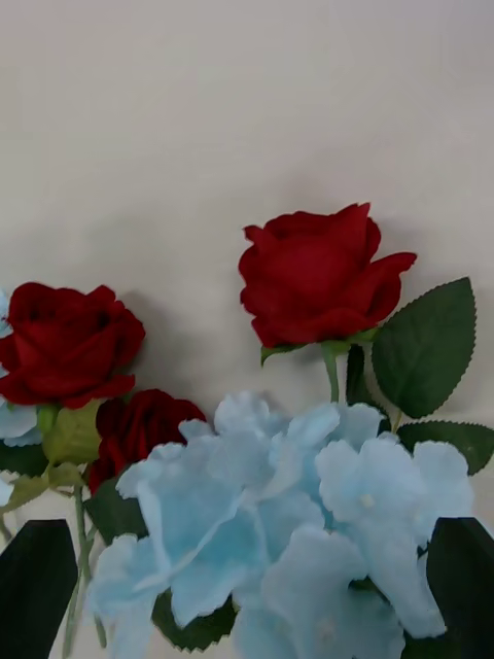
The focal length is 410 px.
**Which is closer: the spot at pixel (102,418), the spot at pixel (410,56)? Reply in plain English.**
The spot at pixel (410,56) is nearer the lens.

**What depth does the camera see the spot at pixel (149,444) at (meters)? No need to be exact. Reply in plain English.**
The camera is 0.24 metres from the spot at pixel (149,444).

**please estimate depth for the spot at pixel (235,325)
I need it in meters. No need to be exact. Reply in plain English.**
Close to 0.26 metres.

